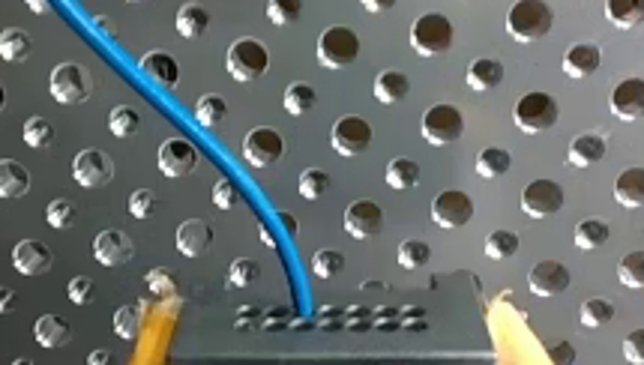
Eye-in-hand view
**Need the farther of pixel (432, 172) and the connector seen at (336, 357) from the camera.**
pixel (432, 172)

